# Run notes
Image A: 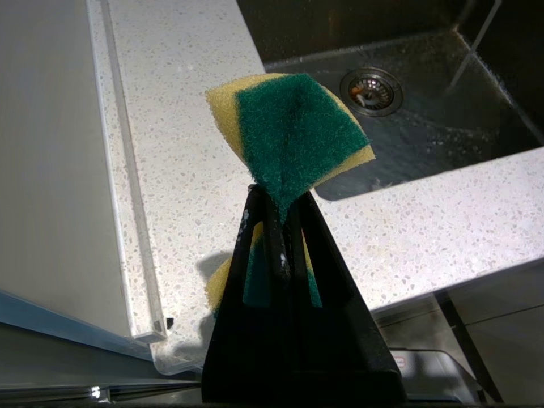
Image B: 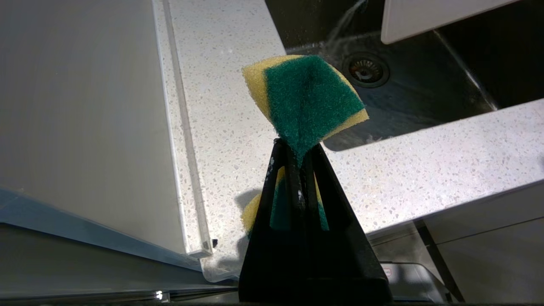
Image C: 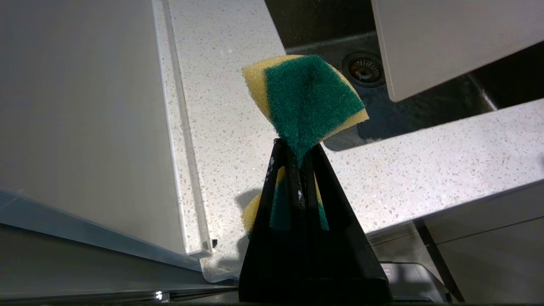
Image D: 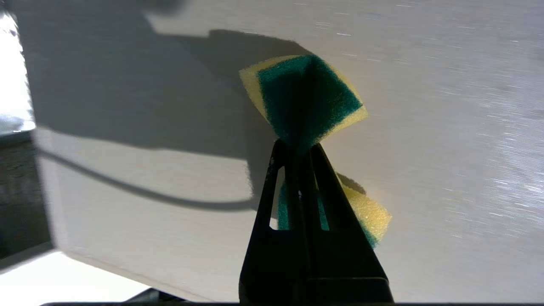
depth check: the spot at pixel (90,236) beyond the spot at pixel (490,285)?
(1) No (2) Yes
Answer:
2
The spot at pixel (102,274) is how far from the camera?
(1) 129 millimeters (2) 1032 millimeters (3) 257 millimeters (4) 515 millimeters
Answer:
3
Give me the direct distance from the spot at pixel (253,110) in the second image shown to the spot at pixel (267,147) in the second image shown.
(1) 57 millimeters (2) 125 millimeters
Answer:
1
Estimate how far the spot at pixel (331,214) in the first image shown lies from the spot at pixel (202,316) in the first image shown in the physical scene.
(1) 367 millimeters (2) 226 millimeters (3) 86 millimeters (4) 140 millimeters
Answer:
4
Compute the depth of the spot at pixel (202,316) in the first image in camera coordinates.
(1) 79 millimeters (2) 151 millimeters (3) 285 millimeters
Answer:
3
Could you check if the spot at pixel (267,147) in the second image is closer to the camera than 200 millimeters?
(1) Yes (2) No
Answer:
2
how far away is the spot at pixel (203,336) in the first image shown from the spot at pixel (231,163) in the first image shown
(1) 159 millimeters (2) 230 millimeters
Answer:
1
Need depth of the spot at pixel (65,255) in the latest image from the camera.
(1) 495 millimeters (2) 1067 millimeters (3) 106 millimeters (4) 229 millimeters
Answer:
4
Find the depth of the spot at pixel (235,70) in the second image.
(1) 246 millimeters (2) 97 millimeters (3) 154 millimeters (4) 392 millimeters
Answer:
4
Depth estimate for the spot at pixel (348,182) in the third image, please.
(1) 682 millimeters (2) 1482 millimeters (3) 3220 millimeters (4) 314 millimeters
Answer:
4
